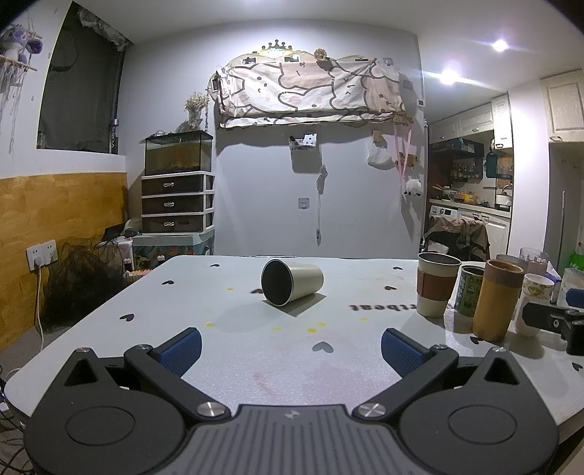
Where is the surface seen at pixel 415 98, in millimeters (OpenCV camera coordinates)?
(663, -896, 1135)

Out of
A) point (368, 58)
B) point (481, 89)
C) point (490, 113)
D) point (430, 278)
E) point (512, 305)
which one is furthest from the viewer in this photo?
point (490, 113)

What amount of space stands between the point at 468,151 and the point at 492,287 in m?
2.981

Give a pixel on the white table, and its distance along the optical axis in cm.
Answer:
(226, 329), 39.5 cm

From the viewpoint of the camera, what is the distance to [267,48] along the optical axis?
1084 millimetres

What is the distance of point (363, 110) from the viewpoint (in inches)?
45.30

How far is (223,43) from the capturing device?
107.7 centimetres

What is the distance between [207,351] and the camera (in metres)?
0.336

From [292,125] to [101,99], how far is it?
1.098 meters

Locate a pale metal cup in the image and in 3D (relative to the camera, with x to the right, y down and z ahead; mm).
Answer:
(292,282), at (3, 26, 447)

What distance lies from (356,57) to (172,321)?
146.6cm

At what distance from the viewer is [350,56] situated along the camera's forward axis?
3.571 ft

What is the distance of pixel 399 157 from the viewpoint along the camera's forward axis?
4.038ft

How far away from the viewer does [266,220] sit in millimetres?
1359

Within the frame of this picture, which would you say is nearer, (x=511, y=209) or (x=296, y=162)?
(x=296, y=162)

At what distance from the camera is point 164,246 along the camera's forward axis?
109.9cm

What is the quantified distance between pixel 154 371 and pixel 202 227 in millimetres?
1159

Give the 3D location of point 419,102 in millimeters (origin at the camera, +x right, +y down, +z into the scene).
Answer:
(688, -876, 1142)

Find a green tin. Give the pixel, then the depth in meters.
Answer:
(469, 295), 0.416 meters
